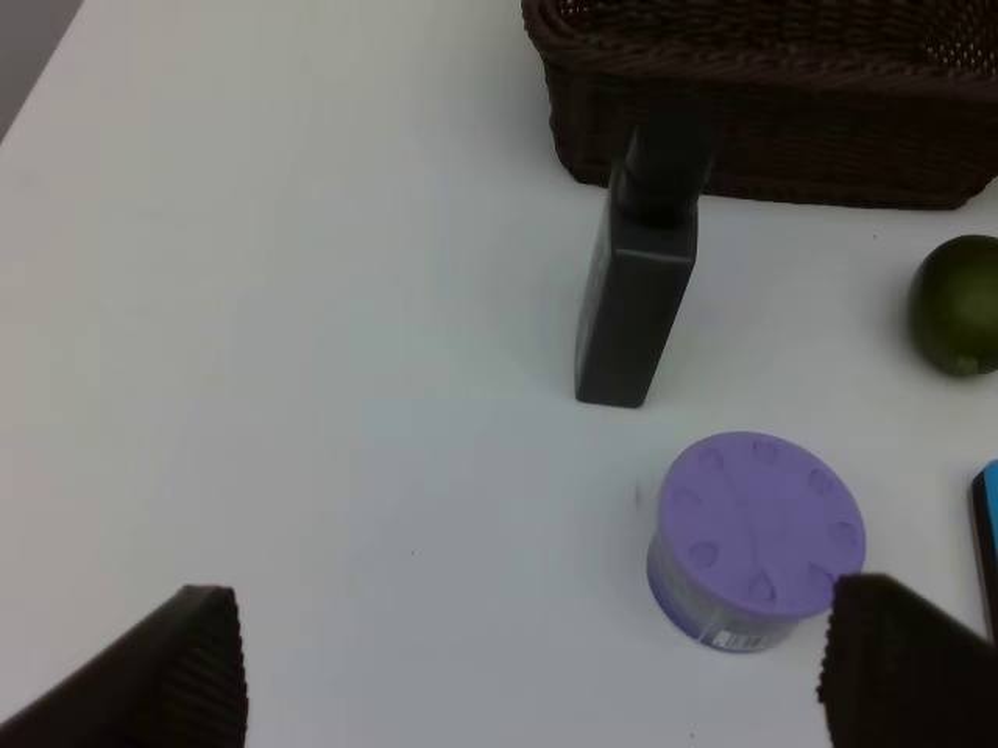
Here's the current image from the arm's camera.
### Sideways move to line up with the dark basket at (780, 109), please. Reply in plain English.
Close to 13.1 cm to the right.

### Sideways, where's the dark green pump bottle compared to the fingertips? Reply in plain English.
Close to 5.0 cm to the right.

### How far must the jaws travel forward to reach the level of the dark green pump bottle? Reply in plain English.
25.4 cm.

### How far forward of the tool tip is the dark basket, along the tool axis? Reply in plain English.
Around 37.3 cm to go.

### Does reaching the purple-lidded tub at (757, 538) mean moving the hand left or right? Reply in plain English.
Right!

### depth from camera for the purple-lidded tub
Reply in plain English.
Depth: 34.7 cm.

